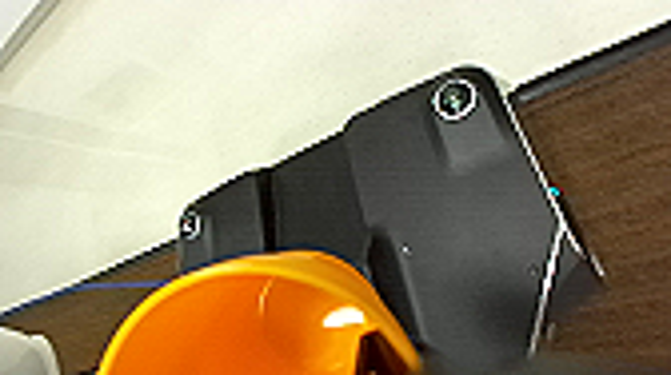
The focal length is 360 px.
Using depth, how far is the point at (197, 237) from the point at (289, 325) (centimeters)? 60.1 cm.
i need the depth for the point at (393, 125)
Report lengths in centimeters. 52.1 cm.
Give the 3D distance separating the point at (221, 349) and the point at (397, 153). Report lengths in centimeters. 39.6 cm.
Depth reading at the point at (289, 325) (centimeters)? 16.8 cm.
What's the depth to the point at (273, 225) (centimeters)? 65.7 cm.
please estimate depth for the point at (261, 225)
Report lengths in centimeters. 63.4 cm.
